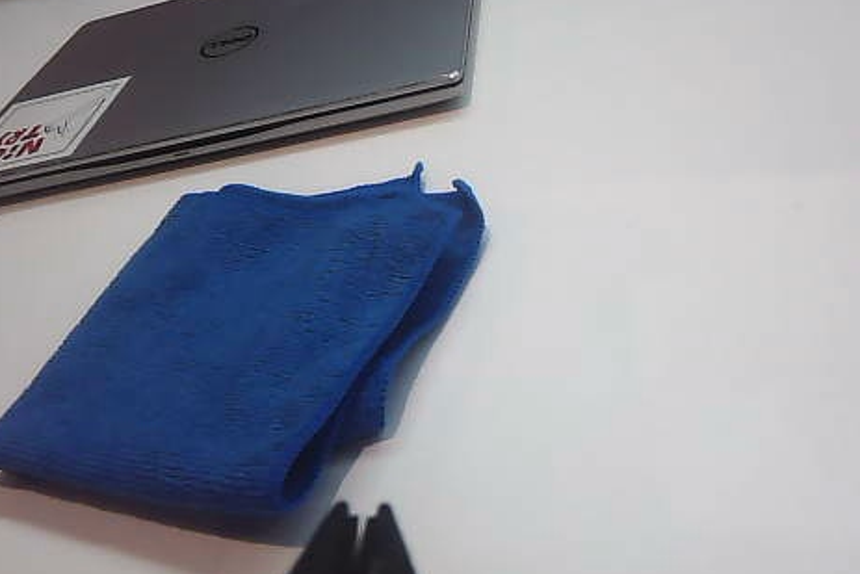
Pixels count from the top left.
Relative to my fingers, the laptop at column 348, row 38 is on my left.
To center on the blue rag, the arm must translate left.
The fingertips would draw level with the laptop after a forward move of 419 mm.
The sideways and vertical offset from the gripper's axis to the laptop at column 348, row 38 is 56 mm to the left and 93 mm down.
